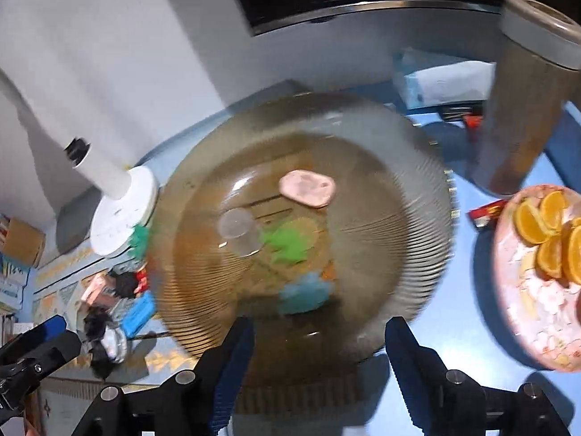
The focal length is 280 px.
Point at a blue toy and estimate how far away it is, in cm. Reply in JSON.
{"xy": [305, 293], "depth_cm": 25.0}
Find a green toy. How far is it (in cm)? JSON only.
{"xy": [290, 241], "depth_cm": 27.4}
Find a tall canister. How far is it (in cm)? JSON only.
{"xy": [529, 110], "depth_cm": 14.4}
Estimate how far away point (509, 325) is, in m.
0.179
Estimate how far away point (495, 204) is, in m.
0.235
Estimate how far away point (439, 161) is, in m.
0.190
